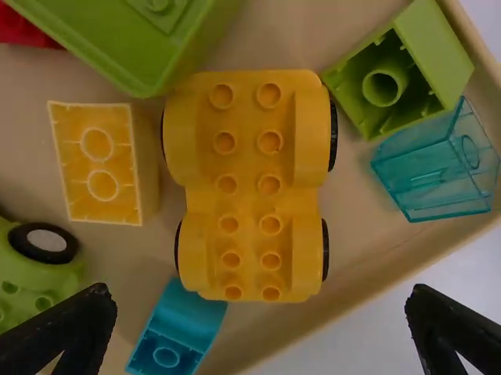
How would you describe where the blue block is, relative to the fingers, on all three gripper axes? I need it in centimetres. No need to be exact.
4 left / 5 down / 3 forward
